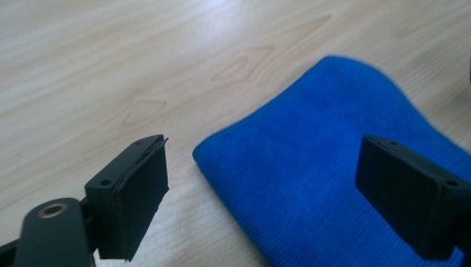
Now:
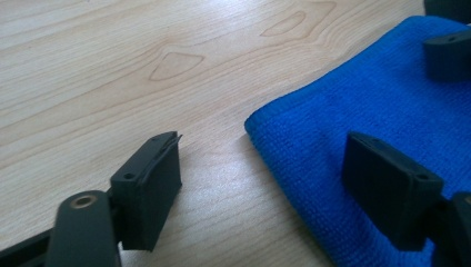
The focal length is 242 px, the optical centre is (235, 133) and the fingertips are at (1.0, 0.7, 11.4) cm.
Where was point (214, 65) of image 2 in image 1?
[174, 108]
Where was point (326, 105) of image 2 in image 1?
[257, 134]
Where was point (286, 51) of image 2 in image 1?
[230, 92]
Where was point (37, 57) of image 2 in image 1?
[36, 113]
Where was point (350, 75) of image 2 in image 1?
[278, 108]
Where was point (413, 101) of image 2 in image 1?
[327, 126]
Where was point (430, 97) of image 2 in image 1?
[340, 121]
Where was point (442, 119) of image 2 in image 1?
[349, 138]
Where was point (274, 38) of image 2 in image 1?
[222, 81]
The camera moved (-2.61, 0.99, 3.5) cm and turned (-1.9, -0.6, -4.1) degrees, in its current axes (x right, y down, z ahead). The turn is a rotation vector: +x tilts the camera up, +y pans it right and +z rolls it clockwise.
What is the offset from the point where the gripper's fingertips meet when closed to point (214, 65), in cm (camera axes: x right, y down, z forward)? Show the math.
Same point in image 1: (174, 108)
Lens distortion: small
With the camera's turn undone = (174, 108) rotated by (1.9, 0.6, 4.1) degrees = (179, 96)
Parallax in x = 179 - 214 = -35 px
Pixels from centre = 179 - 235 = -56 px
Depth = (focal length × move right - pixels from centre × move ahead) / parallax = (242 × (-2.61) - (-56) × 3.5) / (-35) = (-631.62 - (-196)) / (-35) = -435.62 / (-35) = 12.4 cm
Right of the camera = (x - centre x) × depth / focal length = (214 - 235) × 12.4 / 242 = -1.1 cm
Down from the camera = (y - centre y) × depth / focal length = (65 - 133) × 12.4 / 242 = -3.5 cm
From the fingertips = (right, down, depth) - fingertips = (-1.1, -3.5, 12.4) - (1.0, 0.7, 11.4) = (-2.1, -4.2, 1.0) cm
Would closing now pinch that exact spot? no
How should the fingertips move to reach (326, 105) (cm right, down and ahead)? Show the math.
Same point in image 1: (257, 134)
Lens distortion: small
With the camera's turn undone = (257, 134) rotated by (1.9, 0.6, 4.1) degrees = (260, 128)
Parallax in x = 260 - 326 = -66 px
Pixels from centre = 260 - 235 = 25 px
Depth = (focal length × move right - pixels from centre × move ahead) / parallax = (242 × (-2.61) - 25 × 3.5) / (-66) = (-631.62 - 87.5) / (-66) = -719.12 / (-66) = 10.9 cm
Right of the camera = (x - centre x) × depth / focal length = (326 - 235) × 10.9 / 242 = 4.1 cm
Down from the camera = (y - centre y) × depth / focal length = (105 - 133) × 10.9 / 242 = -1.3 cm
From the fingertips = (right, down, depth) - fingertips = (4.1, -1.3, 10.9) - (1.0, 0.7, 11.4) = (3.1, -2.0, -0.5) cm
Would closing now pinch that exact spot? no
